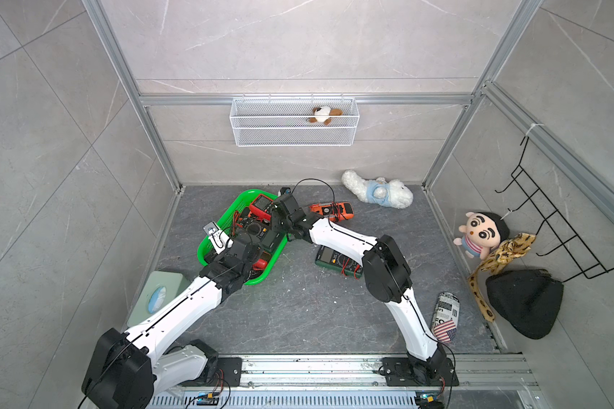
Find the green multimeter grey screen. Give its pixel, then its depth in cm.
(263, 234), 95.7 cm
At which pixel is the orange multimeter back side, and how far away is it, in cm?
(337, 211), 106.8 cm
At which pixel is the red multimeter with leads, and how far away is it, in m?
(261, 206), 1.012 m
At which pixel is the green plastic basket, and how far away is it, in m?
(250, 221), 0.990 m
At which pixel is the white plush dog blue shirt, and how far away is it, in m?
(368, 191), 1.097 m
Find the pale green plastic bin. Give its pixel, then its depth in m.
(161, 287), 0.833 m
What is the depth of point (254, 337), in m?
0.81
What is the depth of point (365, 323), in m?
0.84
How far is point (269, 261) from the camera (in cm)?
88.0
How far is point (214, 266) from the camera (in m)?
0.60
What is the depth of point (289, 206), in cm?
75.8
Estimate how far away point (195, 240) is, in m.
1.04
